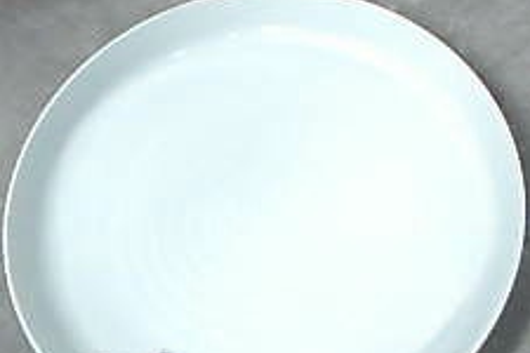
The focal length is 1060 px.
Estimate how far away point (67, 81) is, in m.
0.423
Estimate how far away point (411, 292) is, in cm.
36.0
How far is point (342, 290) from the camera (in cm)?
36.7
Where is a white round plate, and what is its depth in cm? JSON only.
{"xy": [269, 189], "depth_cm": 39.3}
